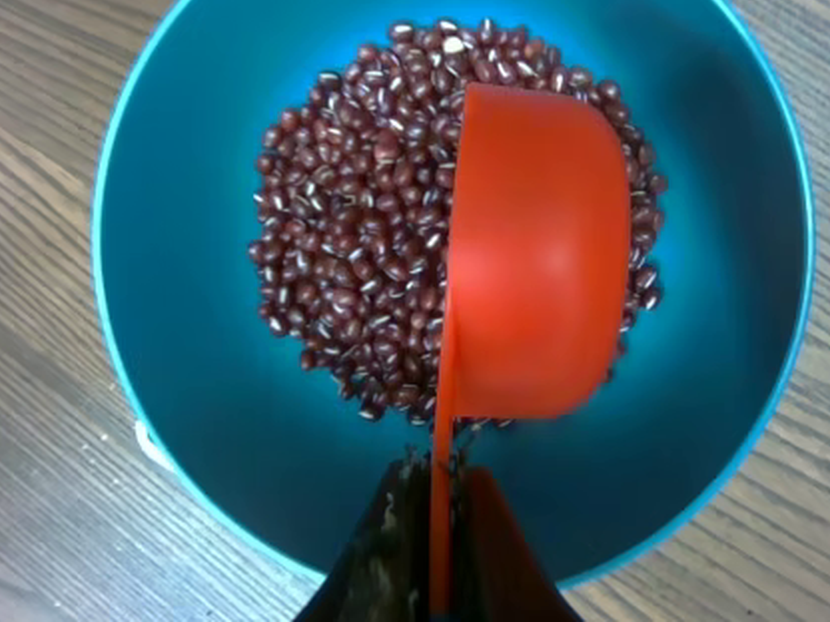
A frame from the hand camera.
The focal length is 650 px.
The horizontal offset in the image from the tool tip to the scoop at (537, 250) is 1.2 cm right.
The approach-axis offset between the TCP and the scoop is 1.7 cm.
Aligning the TCP with the bowl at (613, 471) requires a shift to the right.
